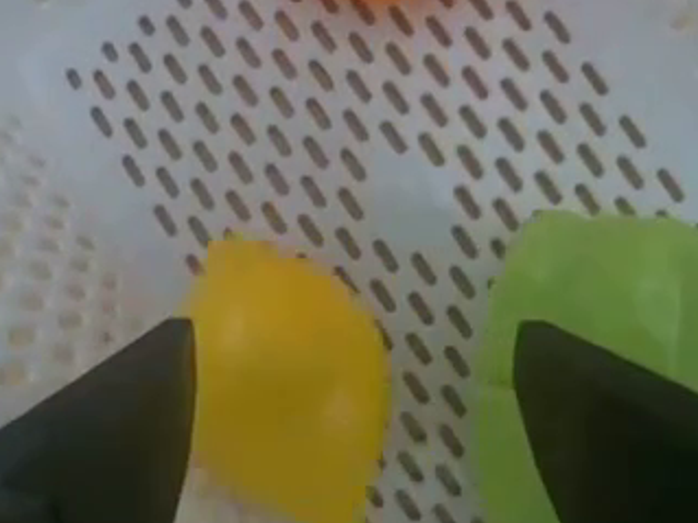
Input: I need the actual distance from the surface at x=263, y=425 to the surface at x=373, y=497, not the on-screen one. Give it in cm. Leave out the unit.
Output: 5.1
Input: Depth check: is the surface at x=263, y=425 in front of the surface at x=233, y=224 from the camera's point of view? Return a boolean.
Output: true
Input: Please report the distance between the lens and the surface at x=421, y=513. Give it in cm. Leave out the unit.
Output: 16.9
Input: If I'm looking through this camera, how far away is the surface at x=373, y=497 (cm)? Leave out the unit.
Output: 17.1
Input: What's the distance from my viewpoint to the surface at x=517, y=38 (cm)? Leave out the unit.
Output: 16.6
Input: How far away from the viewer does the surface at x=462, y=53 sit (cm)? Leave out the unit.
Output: 16.6
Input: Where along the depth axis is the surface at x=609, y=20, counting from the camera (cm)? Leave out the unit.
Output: 16.2
